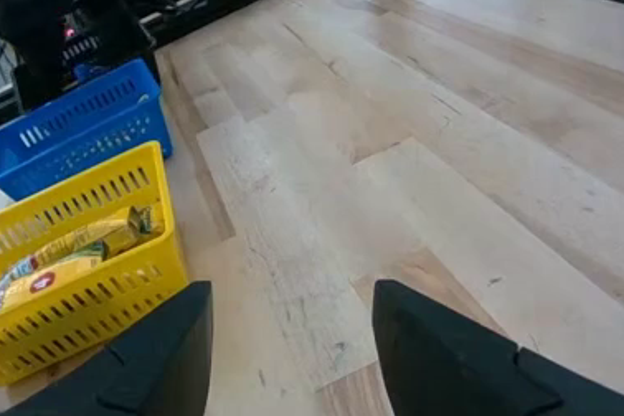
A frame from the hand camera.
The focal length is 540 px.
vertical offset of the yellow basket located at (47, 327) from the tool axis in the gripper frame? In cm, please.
down: 10.4 cm
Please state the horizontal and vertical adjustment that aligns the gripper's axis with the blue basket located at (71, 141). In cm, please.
left: 14.7 cm, then down: 3.8 cm
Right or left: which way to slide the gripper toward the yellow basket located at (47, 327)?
left
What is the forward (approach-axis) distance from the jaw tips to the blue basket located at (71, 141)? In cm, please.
30.7 cm
